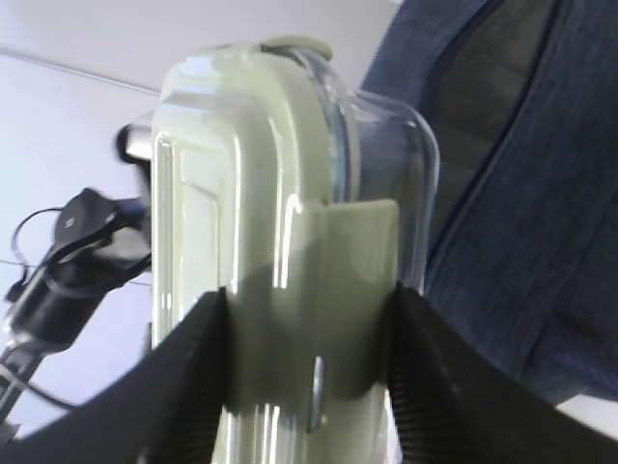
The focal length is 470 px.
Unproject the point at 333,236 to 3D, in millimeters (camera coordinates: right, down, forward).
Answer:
(5, 4, 95)

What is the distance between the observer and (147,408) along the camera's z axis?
0.223 ft

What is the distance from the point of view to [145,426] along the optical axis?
6.3cm

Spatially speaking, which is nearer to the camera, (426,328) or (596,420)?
(426,328)

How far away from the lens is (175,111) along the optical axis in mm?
123

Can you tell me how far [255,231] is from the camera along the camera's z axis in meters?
0.099

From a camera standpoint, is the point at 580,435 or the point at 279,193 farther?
the point at 279,193

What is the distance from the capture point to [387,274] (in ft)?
0.339

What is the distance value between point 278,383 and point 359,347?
19 mm

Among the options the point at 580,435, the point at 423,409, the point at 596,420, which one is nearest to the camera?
the point at 580,435

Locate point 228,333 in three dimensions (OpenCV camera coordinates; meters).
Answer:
(-0.018, 0.026, 0.103)

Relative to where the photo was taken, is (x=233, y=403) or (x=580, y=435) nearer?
(x=580, y=435)

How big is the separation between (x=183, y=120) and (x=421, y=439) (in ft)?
0.286

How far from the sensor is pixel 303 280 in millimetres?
96

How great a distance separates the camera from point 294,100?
0.096 meters

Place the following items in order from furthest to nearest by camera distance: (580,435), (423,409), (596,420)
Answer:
(596,420) → (423,409) → (580,435)

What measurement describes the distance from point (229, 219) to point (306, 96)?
31 millimetres

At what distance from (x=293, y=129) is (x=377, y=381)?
59mm

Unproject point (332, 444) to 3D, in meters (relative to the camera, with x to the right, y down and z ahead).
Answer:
(0.005, 0.049, 0.102)

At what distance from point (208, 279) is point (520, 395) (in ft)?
0.248

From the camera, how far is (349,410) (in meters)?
0.103

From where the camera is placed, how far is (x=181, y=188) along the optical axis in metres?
0.126
